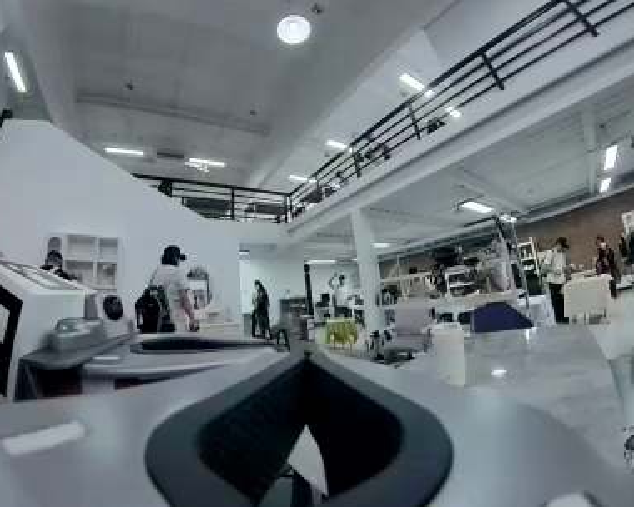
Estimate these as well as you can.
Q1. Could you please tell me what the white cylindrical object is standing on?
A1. It is standing on the grey tabletop.

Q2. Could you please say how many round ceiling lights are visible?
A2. There is one round ceiling light.

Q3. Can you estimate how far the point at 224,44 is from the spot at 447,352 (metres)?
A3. 4.96 m

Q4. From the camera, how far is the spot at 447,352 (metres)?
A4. 0.63 m

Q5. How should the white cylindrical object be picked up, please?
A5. Grip its sides gently, keeping it upright.

